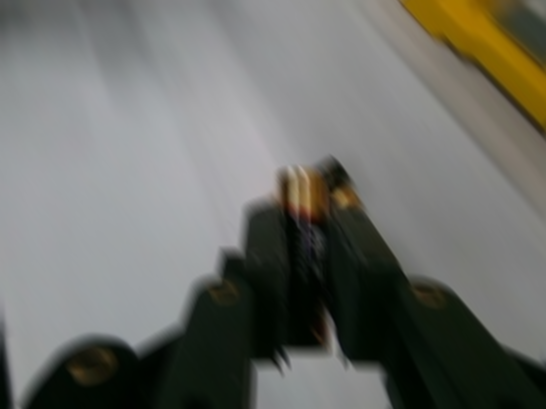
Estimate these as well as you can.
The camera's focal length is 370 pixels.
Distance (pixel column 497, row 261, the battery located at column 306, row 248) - 129mm
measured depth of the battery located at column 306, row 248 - 98mm
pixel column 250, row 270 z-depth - 75mm
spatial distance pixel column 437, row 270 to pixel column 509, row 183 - 63mm
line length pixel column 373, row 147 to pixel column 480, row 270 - 84mm
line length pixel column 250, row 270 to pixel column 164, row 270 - 135mm
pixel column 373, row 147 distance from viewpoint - 214mm
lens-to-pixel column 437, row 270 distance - 181mm
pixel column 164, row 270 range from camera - 197mm
